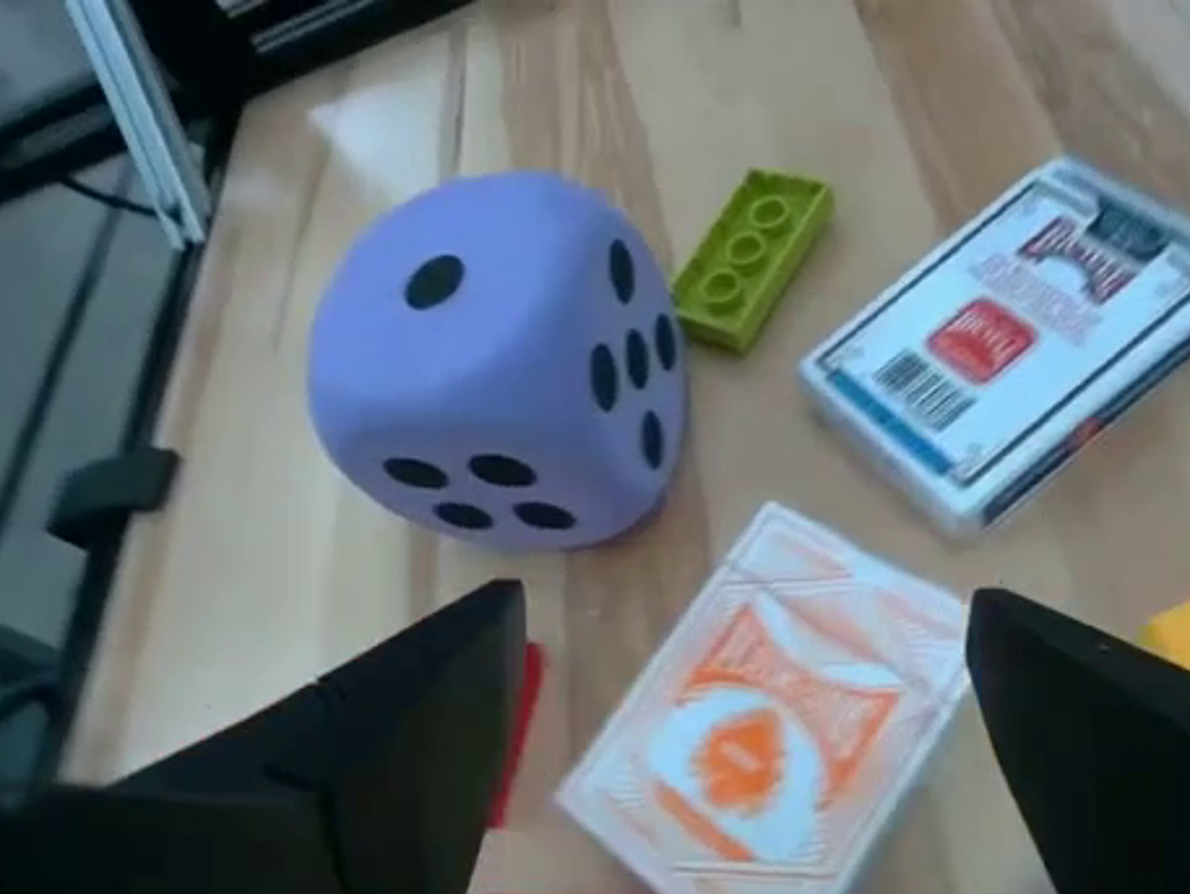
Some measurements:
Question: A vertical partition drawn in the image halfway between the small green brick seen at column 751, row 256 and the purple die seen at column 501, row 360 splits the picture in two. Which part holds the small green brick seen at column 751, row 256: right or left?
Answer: right

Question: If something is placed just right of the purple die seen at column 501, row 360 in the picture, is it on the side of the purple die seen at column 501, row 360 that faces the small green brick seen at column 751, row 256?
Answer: yes

